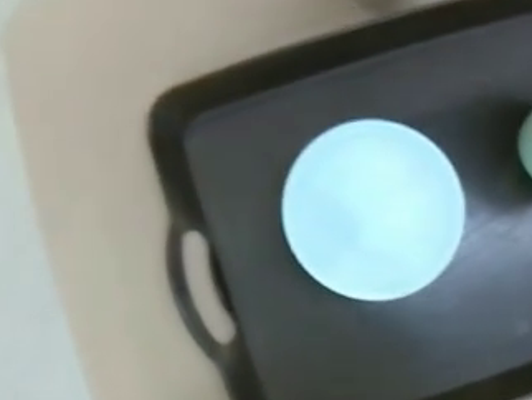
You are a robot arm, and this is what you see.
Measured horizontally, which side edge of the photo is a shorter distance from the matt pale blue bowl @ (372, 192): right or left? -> Right
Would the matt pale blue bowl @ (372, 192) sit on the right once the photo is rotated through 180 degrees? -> No
